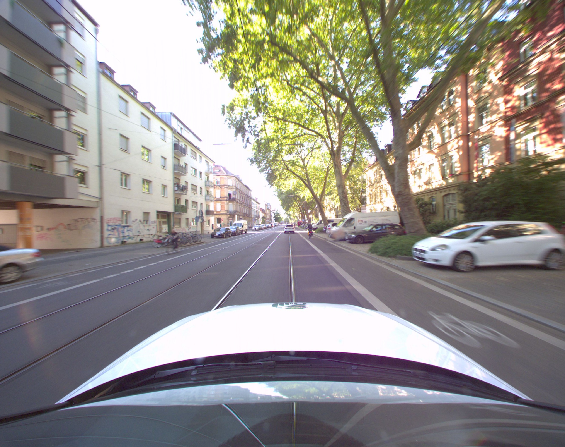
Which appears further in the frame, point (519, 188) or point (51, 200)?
point (51, 200)

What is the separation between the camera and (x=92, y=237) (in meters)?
16.7

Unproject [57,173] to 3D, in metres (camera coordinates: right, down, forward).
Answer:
(-15.08, -3.19, 13.94)

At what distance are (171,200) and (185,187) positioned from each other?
5.27 metres

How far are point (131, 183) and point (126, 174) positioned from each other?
3.11 ft

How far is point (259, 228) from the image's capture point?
6304 centimetres

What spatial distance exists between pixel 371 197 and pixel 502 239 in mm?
39258

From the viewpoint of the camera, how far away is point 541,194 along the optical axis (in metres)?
11.5

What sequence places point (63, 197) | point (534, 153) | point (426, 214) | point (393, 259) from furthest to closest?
point (426, 214) > point (534, 153) > point (63, 197) > point (393, 259)

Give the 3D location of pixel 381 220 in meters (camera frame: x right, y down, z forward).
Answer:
(8.17, -0.14, 18.22)

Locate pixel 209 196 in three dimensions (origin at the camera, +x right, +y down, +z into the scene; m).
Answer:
(-14.11, -4.70, 38.59)

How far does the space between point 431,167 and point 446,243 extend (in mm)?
22282

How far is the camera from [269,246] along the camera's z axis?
570 inches

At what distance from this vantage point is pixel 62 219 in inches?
661

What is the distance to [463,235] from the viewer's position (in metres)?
6.64

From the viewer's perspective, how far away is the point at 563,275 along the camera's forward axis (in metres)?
5.40

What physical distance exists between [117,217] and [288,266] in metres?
18.5

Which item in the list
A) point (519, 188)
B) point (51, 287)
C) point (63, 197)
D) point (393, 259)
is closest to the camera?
point (51, 287)

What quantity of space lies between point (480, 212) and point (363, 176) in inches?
1717

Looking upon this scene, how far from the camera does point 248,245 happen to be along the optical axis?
16.0 m

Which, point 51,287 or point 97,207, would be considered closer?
point 51,287

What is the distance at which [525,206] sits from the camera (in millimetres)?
12150

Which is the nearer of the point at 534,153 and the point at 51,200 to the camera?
the point at 51,200
